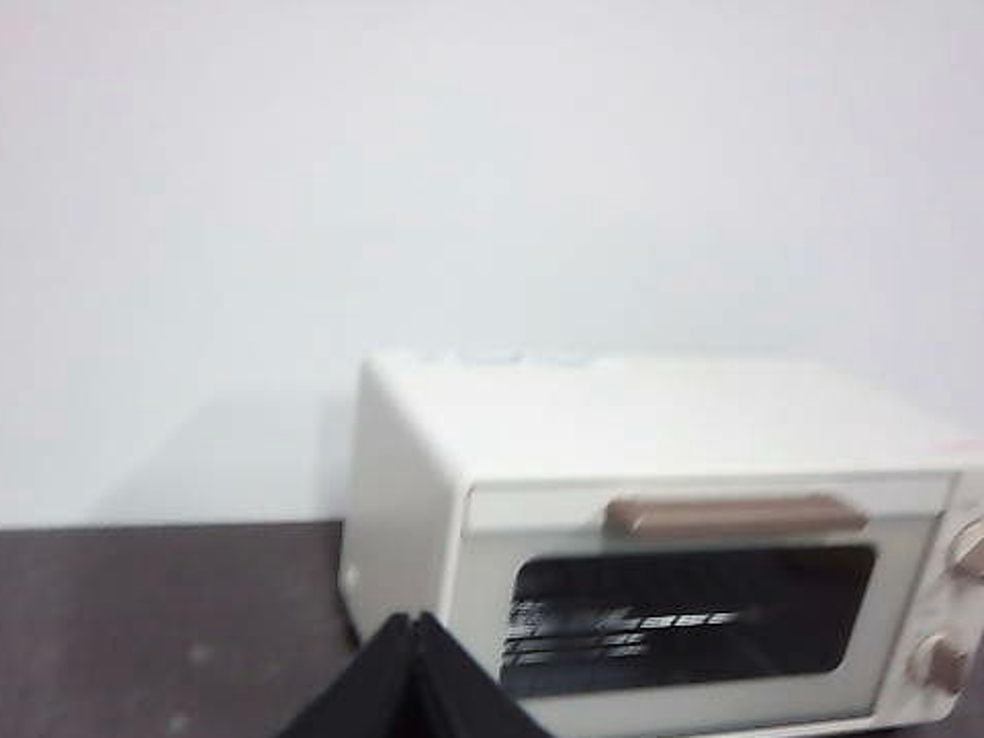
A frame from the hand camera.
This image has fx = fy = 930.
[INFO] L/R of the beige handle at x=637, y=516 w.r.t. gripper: right
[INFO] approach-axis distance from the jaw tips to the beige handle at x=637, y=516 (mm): 302
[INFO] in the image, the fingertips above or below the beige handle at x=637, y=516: below
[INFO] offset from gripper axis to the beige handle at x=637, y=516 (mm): right by 107 / down by 111
